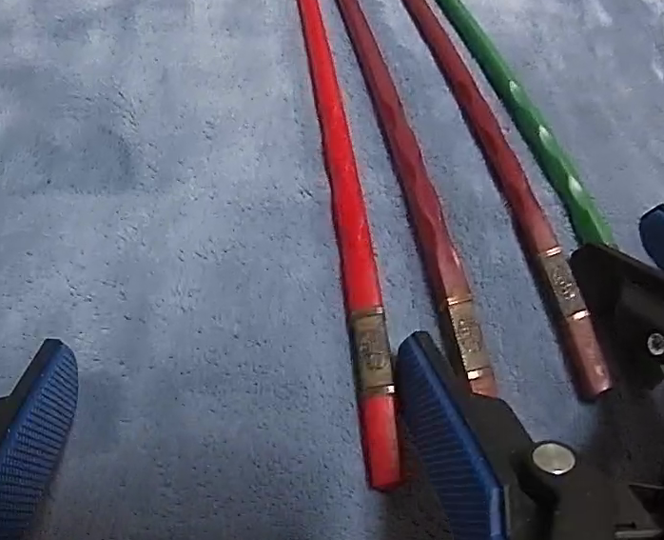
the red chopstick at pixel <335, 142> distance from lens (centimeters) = 15.2
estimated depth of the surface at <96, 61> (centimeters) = 14.9
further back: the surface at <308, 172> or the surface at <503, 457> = surface at <308, 172>
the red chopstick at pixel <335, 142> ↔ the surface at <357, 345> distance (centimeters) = 5.5
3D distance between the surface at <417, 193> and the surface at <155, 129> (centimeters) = 7.0
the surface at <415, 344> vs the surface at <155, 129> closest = surface at <415, 344>
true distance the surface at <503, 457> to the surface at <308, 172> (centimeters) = 9.0
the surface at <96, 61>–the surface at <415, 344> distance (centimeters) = 11.6
